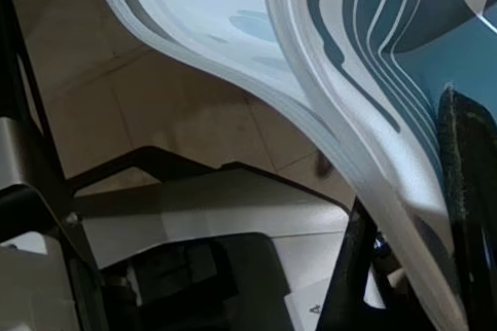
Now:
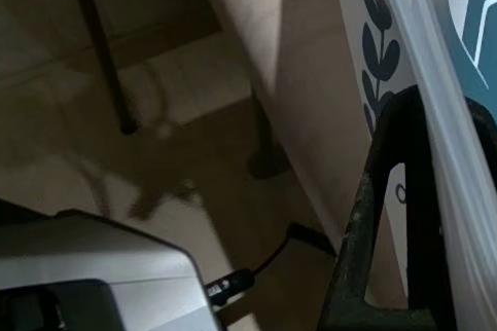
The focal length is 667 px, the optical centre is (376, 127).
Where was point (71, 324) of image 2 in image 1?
[239, 275]
